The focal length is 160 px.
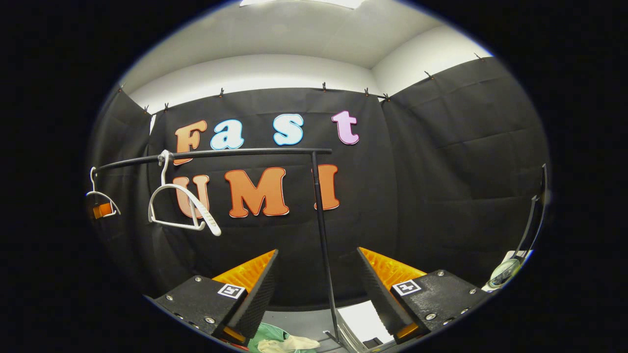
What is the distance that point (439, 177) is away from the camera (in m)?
0.78

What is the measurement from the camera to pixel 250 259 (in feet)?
2.79

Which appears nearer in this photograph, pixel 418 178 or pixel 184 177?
pixel 184 177

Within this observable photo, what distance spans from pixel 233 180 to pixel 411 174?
122.2cm

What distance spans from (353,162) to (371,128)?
0.39 metres

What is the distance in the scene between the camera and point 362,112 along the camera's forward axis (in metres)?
1.12

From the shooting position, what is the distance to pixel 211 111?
87.3cm

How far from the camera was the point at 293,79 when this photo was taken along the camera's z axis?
138.0 cm

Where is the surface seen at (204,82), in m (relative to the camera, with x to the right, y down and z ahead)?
(-1.005, -1.011, 0.870)

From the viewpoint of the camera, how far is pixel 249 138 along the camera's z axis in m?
0.92

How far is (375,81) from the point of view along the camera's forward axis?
1768 millimetres

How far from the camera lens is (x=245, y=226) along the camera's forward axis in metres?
0.86

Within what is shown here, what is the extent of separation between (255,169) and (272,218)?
0.35 m

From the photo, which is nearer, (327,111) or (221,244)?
(221,244)

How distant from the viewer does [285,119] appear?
0.97 meters

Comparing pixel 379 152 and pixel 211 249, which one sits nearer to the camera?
pixel 211 249

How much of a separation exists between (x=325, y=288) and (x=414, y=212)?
0.94 metres

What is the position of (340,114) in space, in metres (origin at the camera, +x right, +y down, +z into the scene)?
(0.186, -0.548, 1.053)

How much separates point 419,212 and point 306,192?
81.4 cm

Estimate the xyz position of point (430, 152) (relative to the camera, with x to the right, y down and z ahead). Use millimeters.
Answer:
(778, -215, 830)

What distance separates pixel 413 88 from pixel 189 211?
197.8cm
